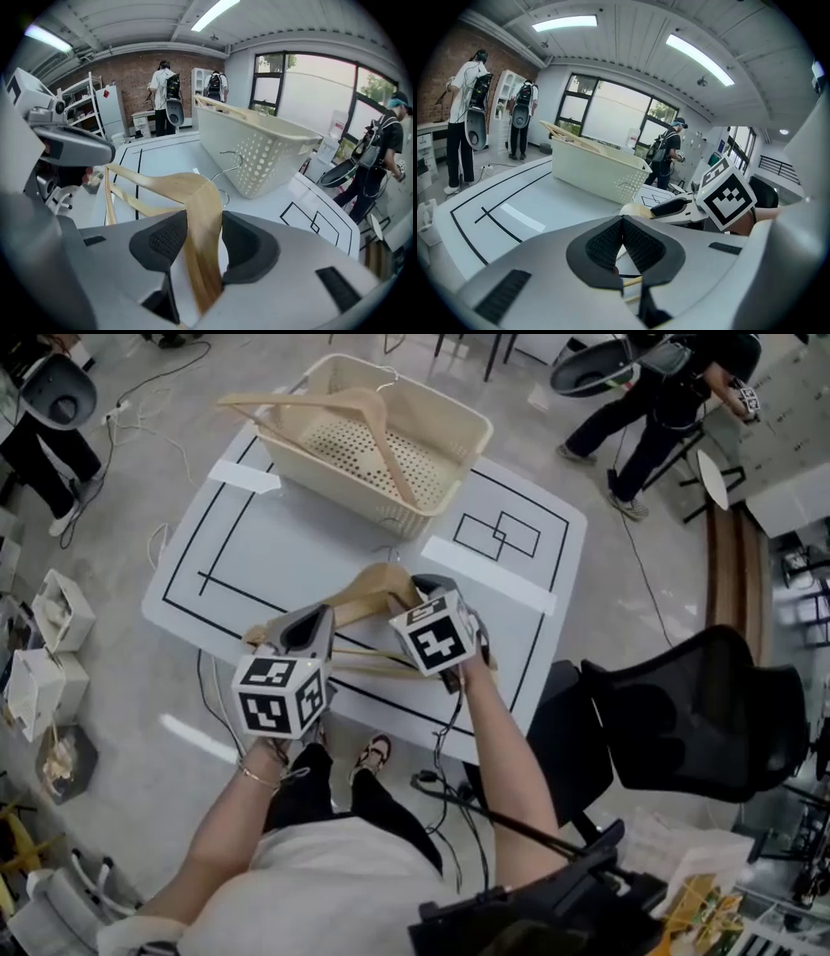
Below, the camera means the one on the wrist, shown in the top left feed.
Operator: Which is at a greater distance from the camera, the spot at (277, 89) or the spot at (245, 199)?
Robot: the spot at (277, 89)
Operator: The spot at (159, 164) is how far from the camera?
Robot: 0.29 metres
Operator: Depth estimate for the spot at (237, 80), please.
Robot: 2.56 metres
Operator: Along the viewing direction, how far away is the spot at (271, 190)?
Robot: 0.20 metres
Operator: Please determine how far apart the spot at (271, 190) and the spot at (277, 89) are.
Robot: 3.14 metres
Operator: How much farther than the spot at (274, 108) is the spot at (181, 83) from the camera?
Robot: 0.41 metres
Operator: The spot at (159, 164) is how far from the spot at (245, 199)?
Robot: 0.26 metres
